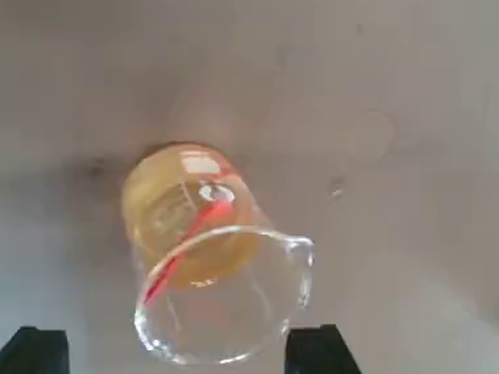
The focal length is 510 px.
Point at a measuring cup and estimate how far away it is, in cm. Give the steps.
Position in the image: (225, 282)
Endpoints: (209, 147), (232, 360)
Size in pixels = √((232 - 209)² + (360 - 147)²) = 214 px
True size ≈ 11.1 cm
Depth = focal length × true size / size in pixels = 510 × 11.1 / 214 = 26.5 cm
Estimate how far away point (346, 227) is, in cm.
34.4
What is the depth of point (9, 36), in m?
0.24
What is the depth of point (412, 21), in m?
0.28
